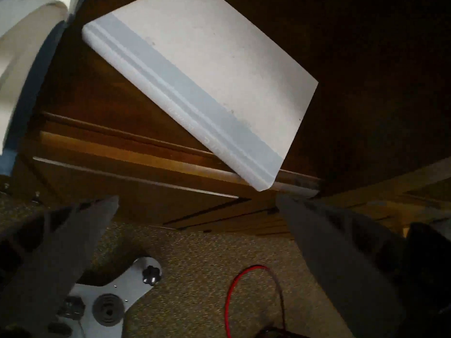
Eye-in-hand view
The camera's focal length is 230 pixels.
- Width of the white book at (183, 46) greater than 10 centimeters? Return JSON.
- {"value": true}
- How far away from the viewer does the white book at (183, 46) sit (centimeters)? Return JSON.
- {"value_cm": 25.1}
